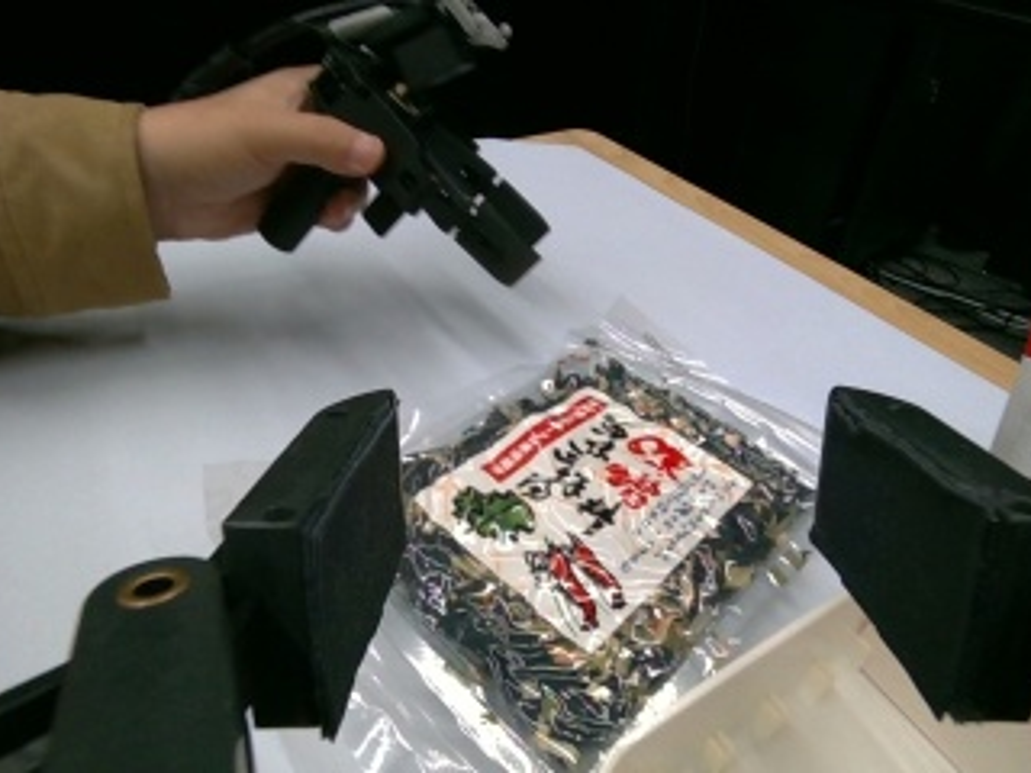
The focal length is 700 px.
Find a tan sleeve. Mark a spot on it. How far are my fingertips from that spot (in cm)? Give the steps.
Where the fingertips would meet: pixel (605, 428), depth ~ 11.2 cm
Tan sleeve: pixel (8, 214), depth ~ 31.7 cm
Ahead = object depth - fingertip depth = 31.7 - 11.2 = 20.5 cm
Right of the fingertips ~ -25.6 cm
Down from the fingertips ~ -8.5 cm
Total distance = sqrt(ahead**2 + right**2 + down**2) = sqrt(20.5**2 + (-25.6)**2 + (-8.5)**2) = 33.9 cm
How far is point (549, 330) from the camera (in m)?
0.433
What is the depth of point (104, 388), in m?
0.361
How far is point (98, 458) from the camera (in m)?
0.324
